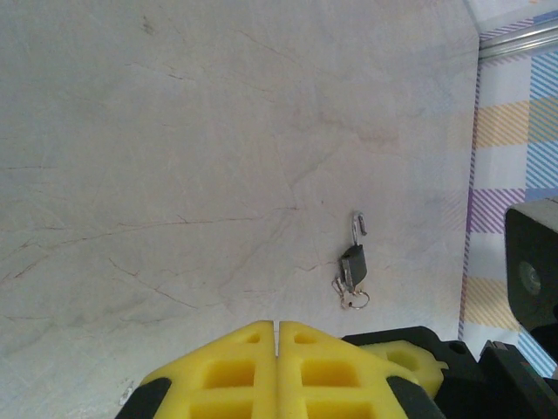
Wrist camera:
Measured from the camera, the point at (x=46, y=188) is 14.4 centimeters away.
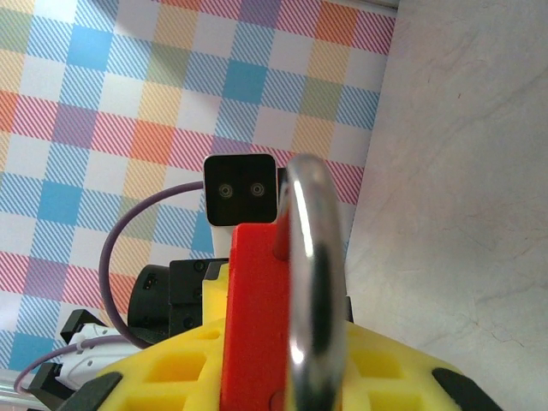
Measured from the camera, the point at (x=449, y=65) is 44.2 centimeters away.
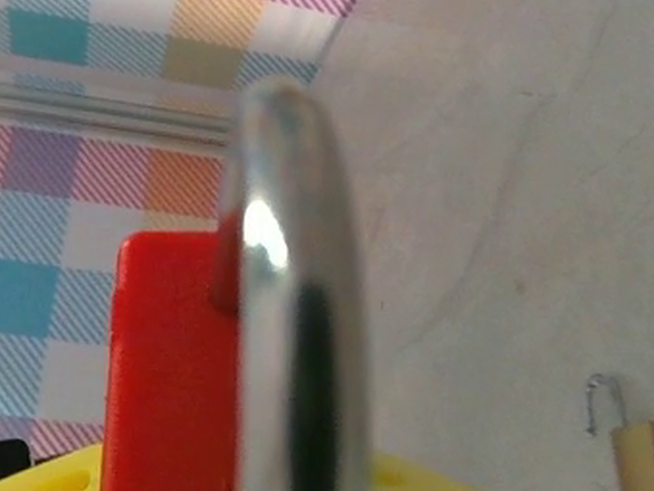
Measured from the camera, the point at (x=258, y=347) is 4.8 centimeters away.
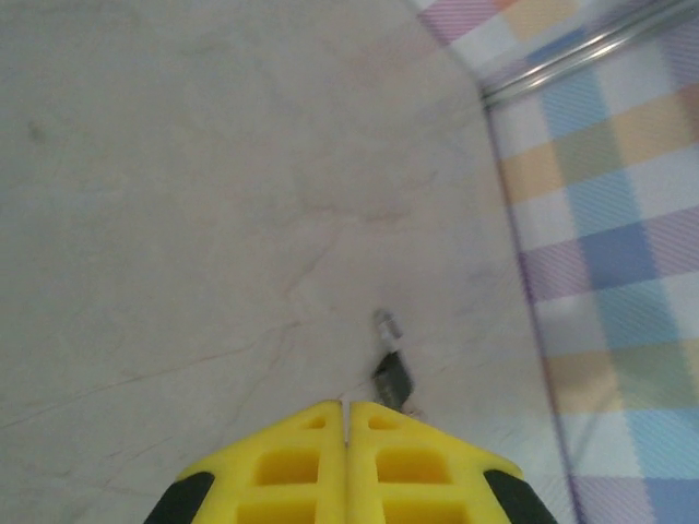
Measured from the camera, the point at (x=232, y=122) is 25.2 centimeters away.
